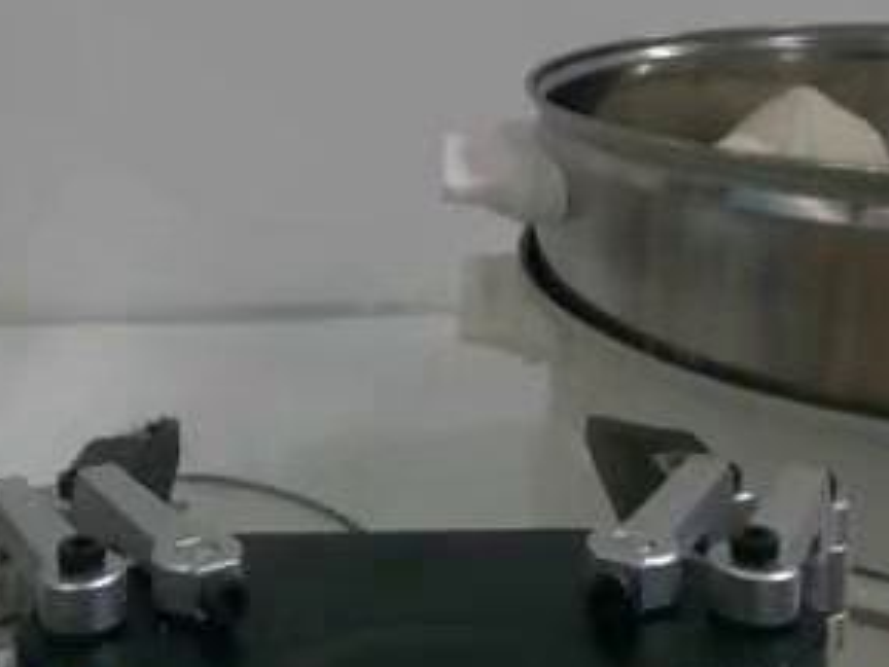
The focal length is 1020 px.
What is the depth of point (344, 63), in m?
0.699
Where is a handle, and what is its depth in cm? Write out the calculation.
Location: (498, 171)
Edge pixels: (442, 172), (560, 172)
Apparent span = 560 − 442 = 118 px
Physical span ≈ 4.5 cm
Depth = focal length × physical span / apparent span = 1020 × 4.5 / 118 = 38.9 cm
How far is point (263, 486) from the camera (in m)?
0.526
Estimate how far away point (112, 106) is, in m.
0.713
